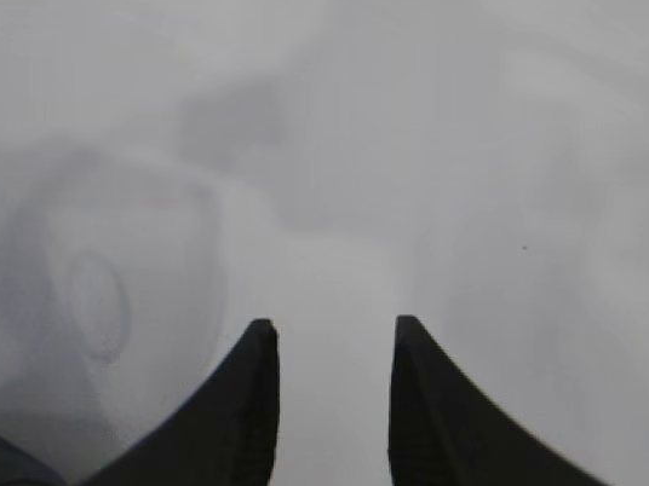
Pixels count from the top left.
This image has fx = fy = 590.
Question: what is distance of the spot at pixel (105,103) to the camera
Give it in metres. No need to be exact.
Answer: 0.26 metres

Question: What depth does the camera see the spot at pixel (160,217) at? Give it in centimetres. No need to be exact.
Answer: 24 centimetres

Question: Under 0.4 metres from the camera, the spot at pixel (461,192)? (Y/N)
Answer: Y

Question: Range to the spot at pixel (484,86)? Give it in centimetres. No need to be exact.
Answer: 25 centimetres

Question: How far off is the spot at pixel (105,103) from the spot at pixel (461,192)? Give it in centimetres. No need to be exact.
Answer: 15 centimetres

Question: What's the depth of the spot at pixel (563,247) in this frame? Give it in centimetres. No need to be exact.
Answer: 23 centimetres

